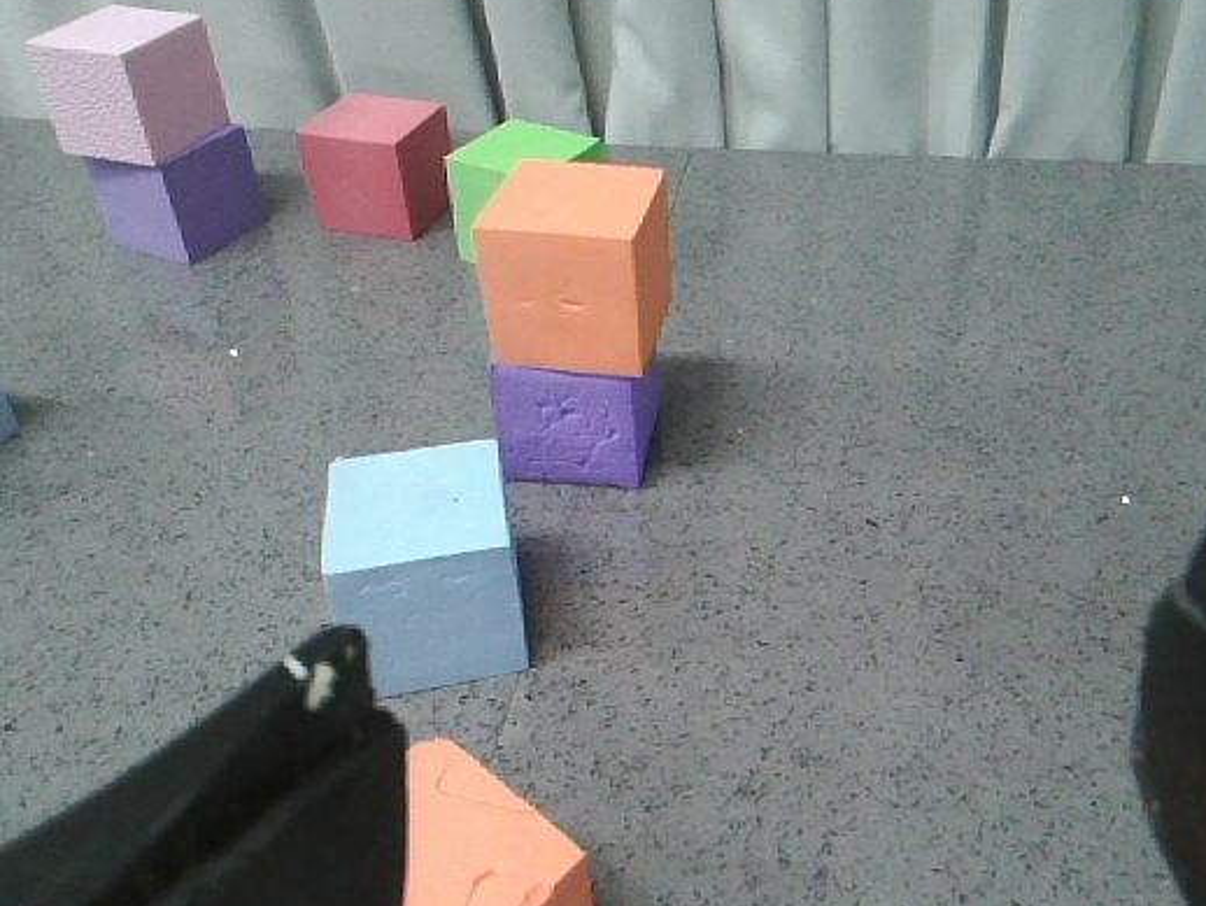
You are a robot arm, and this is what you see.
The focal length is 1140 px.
Width of the large orange cube @ (571, 236) please.
7.7 cm.
